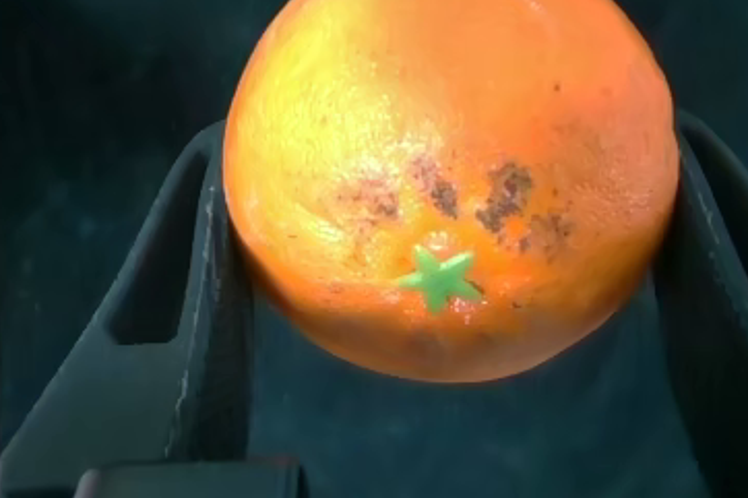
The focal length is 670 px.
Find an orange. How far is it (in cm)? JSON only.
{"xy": [451, 151], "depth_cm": 7.8}
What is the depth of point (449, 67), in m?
0.08
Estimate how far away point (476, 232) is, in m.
0.08
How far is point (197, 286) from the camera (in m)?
0.09
